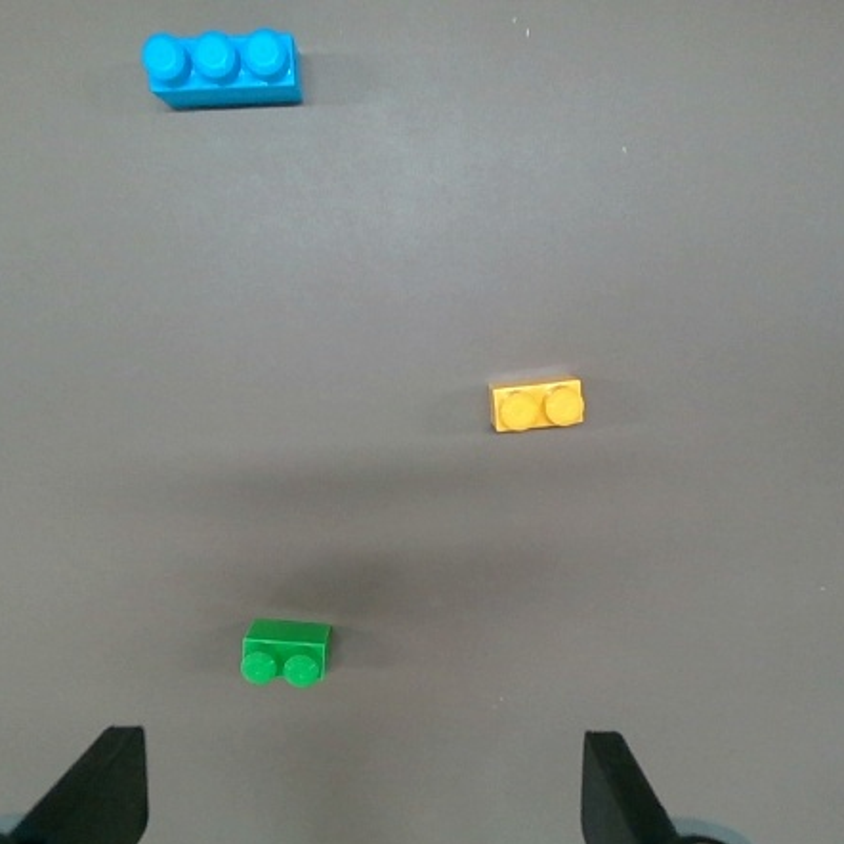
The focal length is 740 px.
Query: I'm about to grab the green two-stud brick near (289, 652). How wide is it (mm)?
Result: 47 mm
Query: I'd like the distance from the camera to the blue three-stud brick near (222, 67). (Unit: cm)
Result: 46.6 cm
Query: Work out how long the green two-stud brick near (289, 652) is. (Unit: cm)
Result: 6.6 cm
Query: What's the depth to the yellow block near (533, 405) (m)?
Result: 0.523 m
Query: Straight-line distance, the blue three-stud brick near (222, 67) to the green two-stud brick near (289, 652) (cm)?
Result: 40.9 cm
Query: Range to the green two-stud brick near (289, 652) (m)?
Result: 0.567 m
